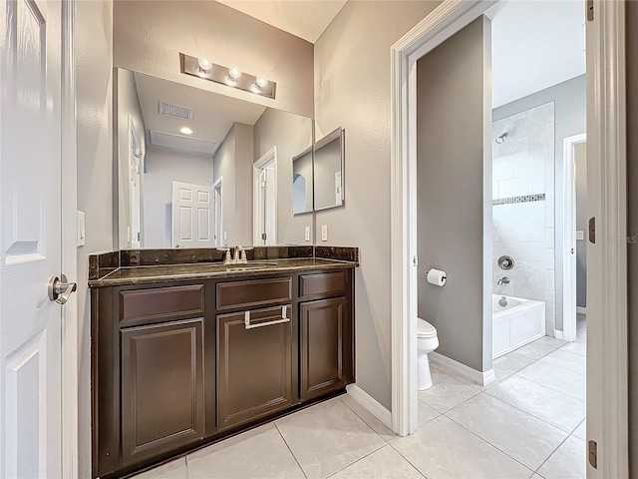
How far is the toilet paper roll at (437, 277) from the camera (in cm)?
223.9
